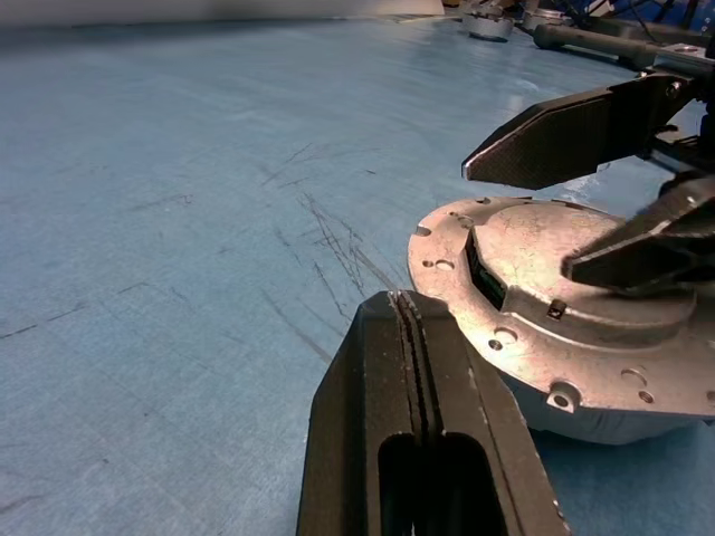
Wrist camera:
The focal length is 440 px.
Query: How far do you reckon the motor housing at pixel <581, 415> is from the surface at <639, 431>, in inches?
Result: 0.7 inches
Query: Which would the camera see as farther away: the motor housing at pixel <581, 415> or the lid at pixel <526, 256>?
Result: The lid
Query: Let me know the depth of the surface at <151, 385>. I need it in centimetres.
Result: 11.7 centimetres
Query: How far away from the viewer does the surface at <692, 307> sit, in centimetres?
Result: 11.6 centimetres
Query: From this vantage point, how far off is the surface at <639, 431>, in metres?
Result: 0.104 metres
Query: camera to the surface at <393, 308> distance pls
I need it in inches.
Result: 3.3 inches
